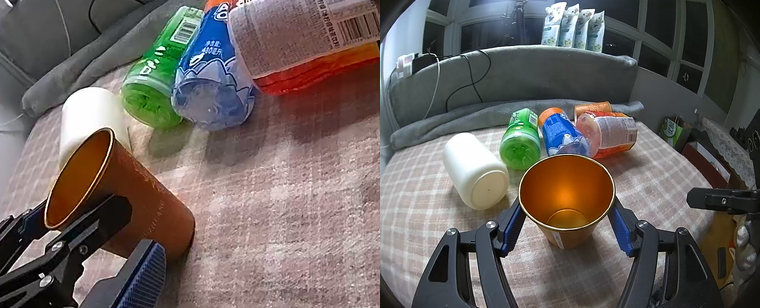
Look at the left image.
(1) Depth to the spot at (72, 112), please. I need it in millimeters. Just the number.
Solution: 340
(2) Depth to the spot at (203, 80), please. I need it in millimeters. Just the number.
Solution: 245
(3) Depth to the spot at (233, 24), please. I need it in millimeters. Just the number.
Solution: 221
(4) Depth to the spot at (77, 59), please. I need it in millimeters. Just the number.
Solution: 558
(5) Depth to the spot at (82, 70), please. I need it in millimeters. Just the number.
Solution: 565
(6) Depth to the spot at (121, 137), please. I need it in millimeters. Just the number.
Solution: 325
